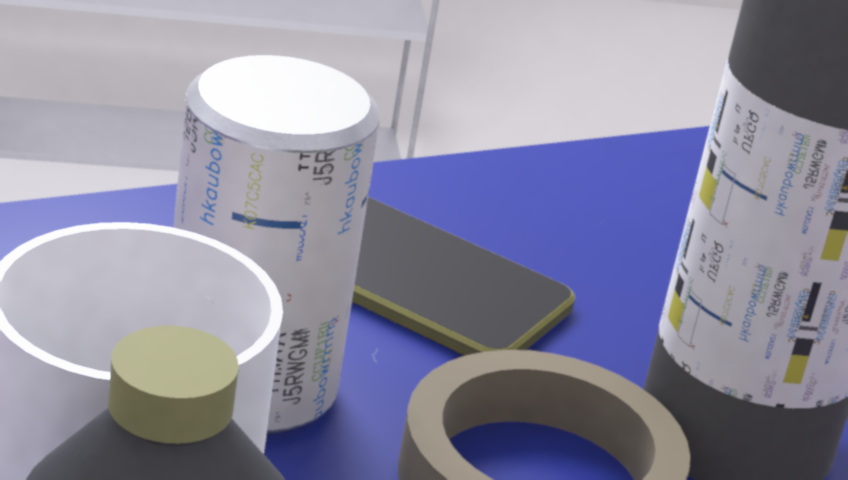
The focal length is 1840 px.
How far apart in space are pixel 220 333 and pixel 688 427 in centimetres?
19.7

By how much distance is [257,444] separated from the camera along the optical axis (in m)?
0.53

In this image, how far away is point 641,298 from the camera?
0.78m

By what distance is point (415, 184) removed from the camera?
84.0 cm

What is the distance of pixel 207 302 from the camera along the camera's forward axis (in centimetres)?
55.8

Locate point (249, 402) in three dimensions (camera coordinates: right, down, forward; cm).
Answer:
(-4.8, 4.5, 51.0)

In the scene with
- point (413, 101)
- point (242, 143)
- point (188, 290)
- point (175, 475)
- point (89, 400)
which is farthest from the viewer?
point (413, 101)

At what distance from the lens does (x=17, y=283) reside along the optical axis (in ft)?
1.74

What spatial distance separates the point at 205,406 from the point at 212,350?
0.02 metres

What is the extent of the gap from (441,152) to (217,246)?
2091 millimetres

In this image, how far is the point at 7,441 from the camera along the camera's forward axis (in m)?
0.51

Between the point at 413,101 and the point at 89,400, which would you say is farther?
the point at 413,101

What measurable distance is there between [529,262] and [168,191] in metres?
0.16

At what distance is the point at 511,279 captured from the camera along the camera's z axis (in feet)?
2.50

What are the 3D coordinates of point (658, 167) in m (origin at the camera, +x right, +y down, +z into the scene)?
(0.114, -0.035, 0.892)

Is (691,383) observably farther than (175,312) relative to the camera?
Yes

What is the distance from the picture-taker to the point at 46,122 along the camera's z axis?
2.51m

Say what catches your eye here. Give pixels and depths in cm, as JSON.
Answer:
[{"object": "can", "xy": [285, 203], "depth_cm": 60.6}]
